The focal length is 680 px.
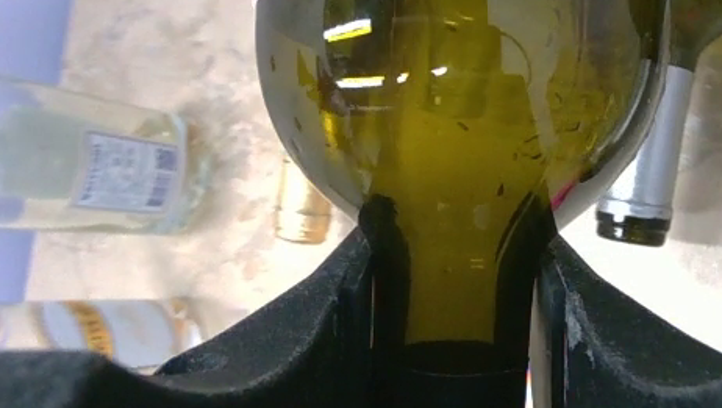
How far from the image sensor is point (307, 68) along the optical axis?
107 millimetres

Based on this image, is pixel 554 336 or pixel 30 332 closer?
pixel 554 336

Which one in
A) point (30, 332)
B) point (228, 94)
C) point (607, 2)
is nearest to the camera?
point (607, 2)

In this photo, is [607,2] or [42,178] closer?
[607,2]

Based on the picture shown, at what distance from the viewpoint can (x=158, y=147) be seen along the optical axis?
45.5 cm

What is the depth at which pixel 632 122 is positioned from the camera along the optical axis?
107 millimetres

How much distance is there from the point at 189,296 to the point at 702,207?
0.34 meters

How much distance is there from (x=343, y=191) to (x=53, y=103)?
14.02 inches

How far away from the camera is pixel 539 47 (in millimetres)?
97

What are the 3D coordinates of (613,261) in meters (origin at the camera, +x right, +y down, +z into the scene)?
(0.115, 0.027, 0.298)

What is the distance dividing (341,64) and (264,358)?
45mm

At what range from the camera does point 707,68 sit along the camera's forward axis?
27.6cm

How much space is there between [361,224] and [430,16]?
38mm

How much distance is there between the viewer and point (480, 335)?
111 mm

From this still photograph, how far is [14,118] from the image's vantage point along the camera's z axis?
40.4 centimetres

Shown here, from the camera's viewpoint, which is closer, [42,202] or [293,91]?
[293,91]

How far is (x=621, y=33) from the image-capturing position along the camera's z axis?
0.10 m

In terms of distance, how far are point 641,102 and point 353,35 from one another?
0.159 feet

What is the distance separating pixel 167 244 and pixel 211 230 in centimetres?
4.8

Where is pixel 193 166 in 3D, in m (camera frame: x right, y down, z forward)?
(-0.112, -0.026, 0.483)

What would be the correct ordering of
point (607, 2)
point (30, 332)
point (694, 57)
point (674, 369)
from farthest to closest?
1. point (30, 332)
2. point (694, 57)
3. point (607, 2)
4. point (674, 369)

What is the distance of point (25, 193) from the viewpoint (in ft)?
1.34

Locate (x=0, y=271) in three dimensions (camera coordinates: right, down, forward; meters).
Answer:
(-0.317, 0.058, 0.661)
